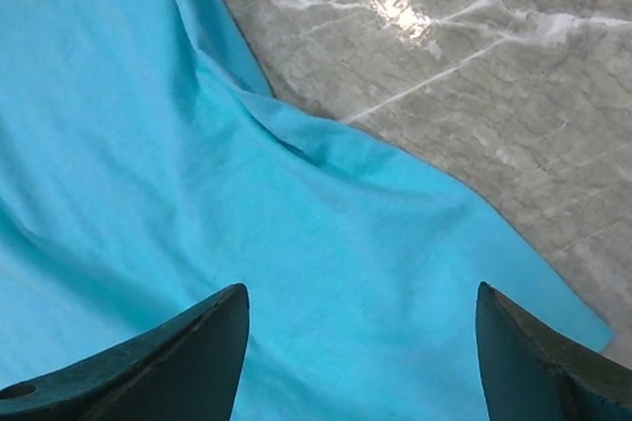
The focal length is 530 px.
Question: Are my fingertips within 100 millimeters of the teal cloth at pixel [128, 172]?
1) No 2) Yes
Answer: 1)

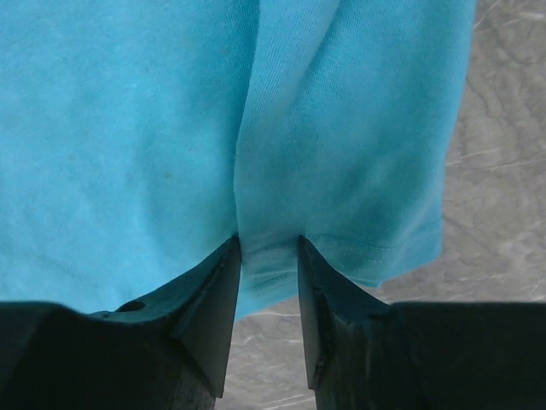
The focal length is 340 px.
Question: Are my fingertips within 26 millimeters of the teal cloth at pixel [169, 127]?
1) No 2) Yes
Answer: 1)

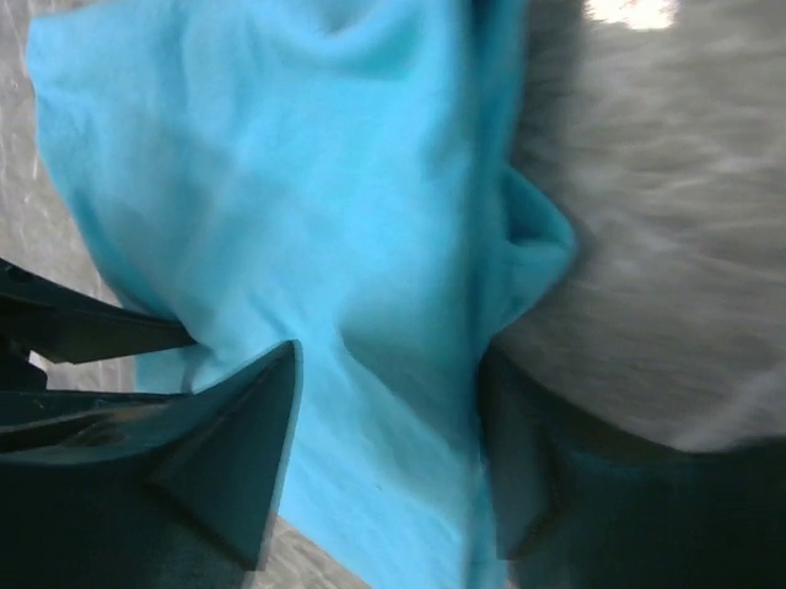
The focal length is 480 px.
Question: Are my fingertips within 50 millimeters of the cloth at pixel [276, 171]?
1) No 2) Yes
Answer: 1)

